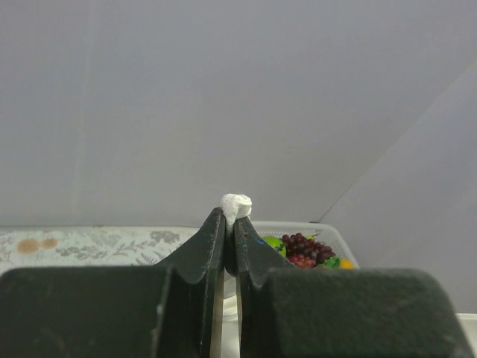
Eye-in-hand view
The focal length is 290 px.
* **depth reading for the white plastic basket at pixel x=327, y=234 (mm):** 939
